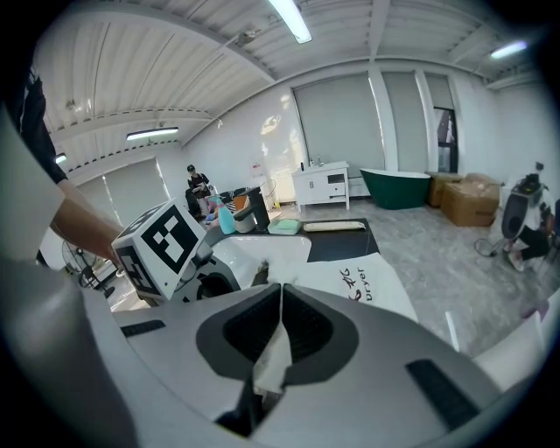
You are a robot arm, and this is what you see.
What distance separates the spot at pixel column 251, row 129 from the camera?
Along the camera's viewing axis, the spot at pixel column 251, row 129 is 2.68 m out.
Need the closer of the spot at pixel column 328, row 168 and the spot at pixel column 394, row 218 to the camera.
Comparing how far the spot at pixel column 328, row 168 and the spot at pixel column 394, row 218 are from the camera, the nearer is the spot at pixel column 394, row 218.
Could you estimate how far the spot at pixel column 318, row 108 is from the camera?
The depth of the spot at pixel column 318, row 108 is 2.09 m.
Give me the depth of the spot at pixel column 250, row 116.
Measured from the camera, the spot at pixel column 250, row 116 is 2.54 m away.
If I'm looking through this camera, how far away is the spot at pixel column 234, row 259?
Judging by eye, the spot at pixel column 234, row 259 is 0.57 m from the camera.
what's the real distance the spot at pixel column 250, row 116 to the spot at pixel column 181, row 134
The spot at pixel column 250, row 116 and the spot at pixel column 181, row 134 are 2.55 m apart.
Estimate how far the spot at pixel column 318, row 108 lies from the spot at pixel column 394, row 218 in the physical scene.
The Euclidean distance from the spot at pixel column 394, row 218 to the spot at pixel column 318, row 108 measures 2.44 m.
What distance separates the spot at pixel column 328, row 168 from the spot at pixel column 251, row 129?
The segment joining the spot at pixel column 328, row 168 and the spot at pixel column 251, row 129 has a length of 2.03 m.
